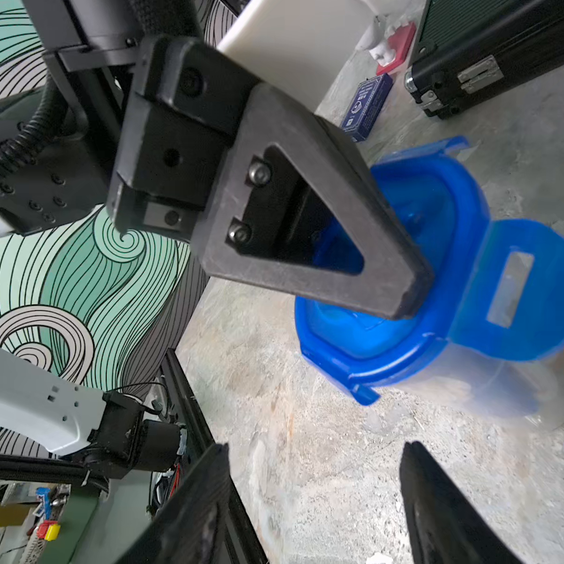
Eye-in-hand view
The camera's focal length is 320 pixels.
Compared with the jaws, is the plastic container at column 486, row 353 on the left or the right? right
